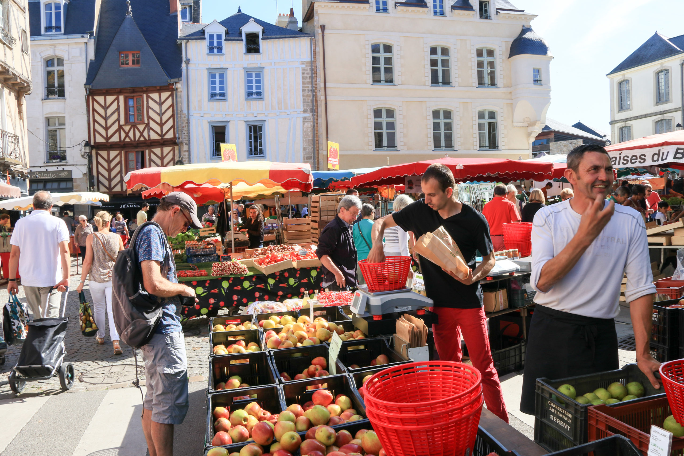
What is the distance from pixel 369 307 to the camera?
319 centimetres

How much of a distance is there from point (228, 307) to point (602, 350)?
19.8ft

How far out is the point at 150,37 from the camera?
2558 cm

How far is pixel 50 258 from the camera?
5.70m

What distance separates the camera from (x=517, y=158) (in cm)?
2439

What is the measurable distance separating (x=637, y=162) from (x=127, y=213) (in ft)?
74.1

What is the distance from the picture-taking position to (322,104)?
22.7 meters

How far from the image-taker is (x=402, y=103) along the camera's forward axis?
76.3 ft

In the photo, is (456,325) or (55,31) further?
(55,31)

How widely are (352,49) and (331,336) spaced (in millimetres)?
21246

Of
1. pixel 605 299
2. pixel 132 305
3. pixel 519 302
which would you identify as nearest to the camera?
pixel 605 299

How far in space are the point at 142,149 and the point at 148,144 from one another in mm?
469

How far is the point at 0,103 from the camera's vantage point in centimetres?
1773

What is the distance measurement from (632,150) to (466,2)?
20.3 meters

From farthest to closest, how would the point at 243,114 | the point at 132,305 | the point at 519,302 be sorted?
the point at 243,114 → the point at 519,302 → the point at 132,305

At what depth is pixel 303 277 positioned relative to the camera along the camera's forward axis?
7.96 metres

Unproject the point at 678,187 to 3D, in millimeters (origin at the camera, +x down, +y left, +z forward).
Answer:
(-1681, -13943, 19859)

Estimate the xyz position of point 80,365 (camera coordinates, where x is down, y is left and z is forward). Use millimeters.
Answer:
(1733, 3290, 6043)

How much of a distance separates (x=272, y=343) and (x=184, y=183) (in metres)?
5.02

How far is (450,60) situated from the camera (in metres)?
23.8

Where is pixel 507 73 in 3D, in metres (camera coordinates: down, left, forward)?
(-7.76, -8.35, 24.16)

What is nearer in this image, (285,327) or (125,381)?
(285,327)

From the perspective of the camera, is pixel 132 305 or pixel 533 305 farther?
pixel 533 305
